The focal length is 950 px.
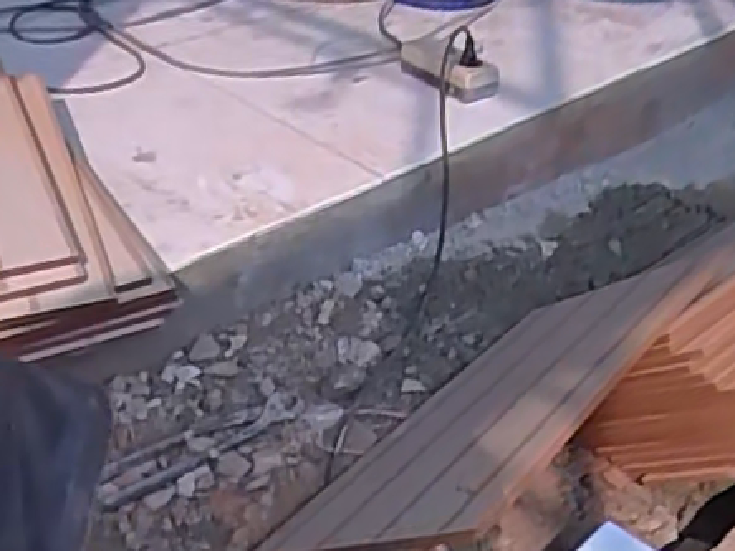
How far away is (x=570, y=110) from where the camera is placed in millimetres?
1285

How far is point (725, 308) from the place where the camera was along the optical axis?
2.737 feet

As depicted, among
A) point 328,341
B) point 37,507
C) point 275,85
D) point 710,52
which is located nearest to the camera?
point 37,507

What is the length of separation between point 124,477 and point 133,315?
5.64 inches

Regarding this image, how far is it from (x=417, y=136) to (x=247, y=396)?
395 millimetres

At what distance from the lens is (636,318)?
32.85 inches

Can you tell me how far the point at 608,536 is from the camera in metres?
0.670

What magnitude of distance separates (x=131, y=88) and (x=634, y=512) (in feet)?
2.730

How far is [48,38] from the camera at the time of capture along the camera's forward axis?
1.471 metres

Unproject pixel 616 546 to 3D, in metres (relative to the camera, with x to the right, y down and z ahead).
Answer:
(0.175, 0.191, 0.664)

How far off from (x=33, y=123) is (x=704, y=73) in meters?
1.027

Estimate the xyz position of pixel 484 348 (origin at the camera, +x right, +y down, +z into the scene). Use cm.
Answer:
(12.7, 8.0, 103.5)

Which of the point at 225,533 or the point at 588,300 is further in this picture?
the point at 588,300

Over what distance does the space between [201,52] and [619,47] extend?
0.621 m

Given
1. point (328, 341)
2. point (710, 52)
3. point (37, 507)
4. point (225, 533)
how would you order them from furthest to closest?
1. point (710, 52)
2. point (328, 341)
3. point (225, 533)
4. point (37, 507)

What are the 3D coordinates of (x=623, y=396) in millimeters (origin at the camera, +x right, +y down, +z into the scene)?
(229, 108, 850)

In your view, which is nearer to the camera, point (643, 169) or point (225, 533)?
point (225, 533)

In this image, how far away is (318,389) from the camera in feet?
3.125

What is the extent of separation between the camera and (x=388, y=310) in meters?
1.057

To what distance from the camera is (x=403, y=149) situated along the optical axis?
1122 millimetres

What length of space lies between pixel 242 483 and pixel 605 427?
1.114ft

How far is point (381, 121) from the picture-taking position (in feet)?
3.917

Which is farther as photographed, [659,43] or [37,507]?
[659,43]
